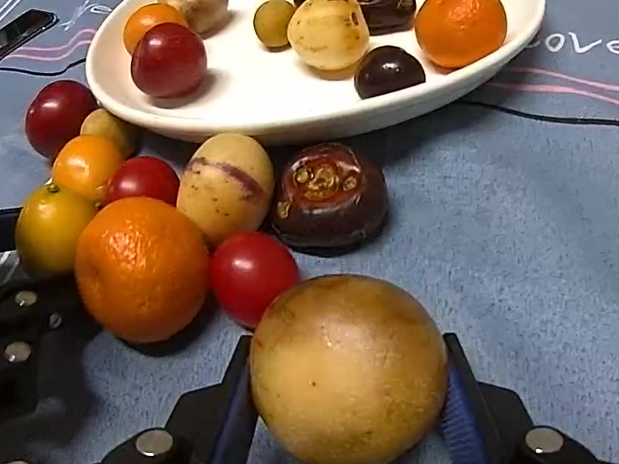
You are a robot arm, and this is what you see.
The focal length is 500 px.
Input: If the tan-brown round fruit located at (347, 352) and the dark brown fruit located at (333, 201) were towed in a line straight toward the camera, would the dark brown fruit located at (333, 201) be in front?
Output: no
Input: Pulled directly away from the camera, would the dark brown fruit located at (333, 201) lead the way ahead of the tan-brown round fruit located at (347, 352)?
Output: yes
